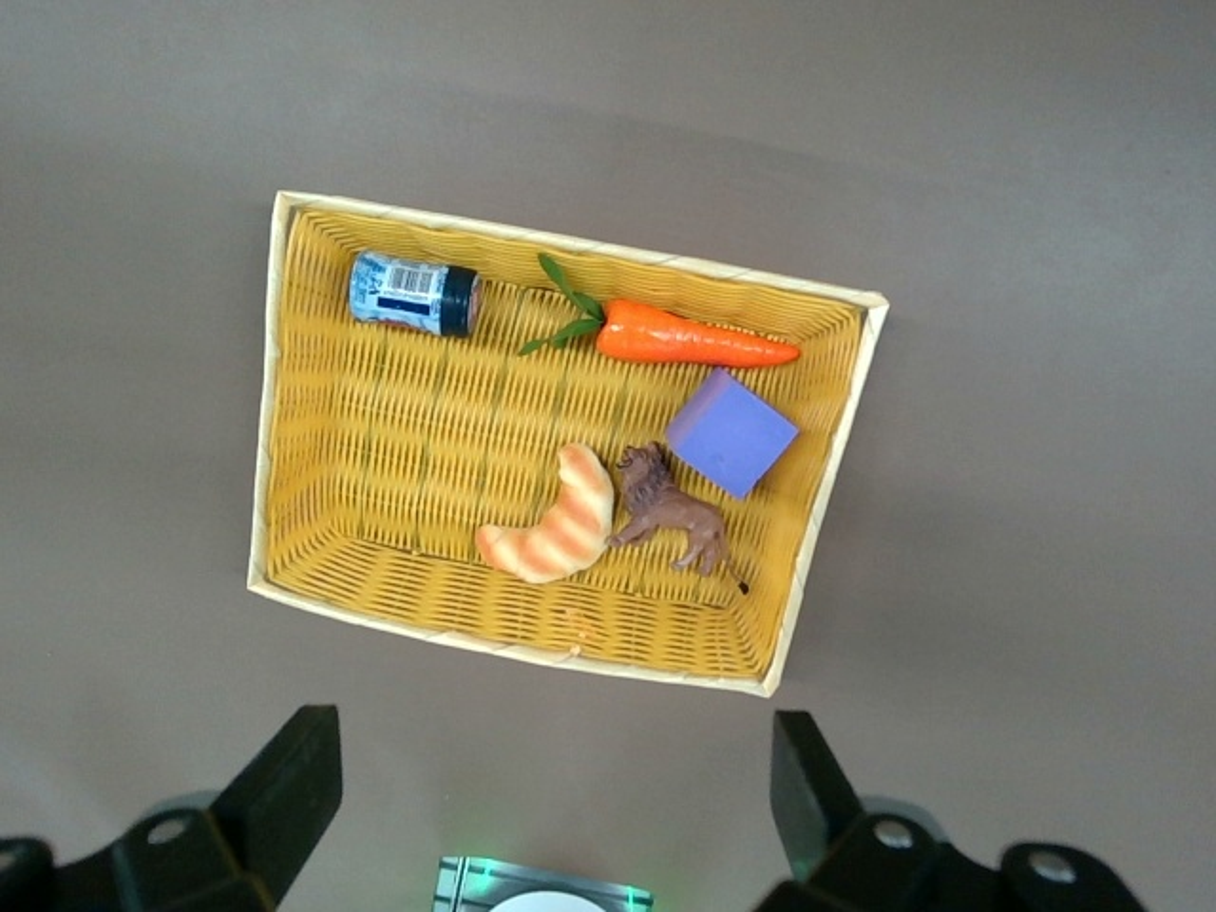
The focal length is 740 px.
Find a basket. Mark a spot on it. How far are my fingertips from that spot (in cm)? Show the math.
Where the fingertips would meet: at (564, 726), depth ≈ 16.4 cm
Basket: at (403, 437), depth ≈ 55.4 cm
Forward = object depth - fingertip depth = 55.4 - 16.4 = 39.0 cm
Right of the fingertips ≈ -14.7 cm
Down from the fingertips ≈ -7.6 cm
Total distance = sqrt(forward^2 + right^2 + down^2) = sqrt(39.0^2 + (-14.7)^2 + (-7.6)^2) = 42.4 cm
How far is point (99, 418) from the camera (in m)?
0.558
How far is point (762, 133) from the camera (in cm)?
49.9
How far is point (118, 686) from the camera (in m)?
0.615
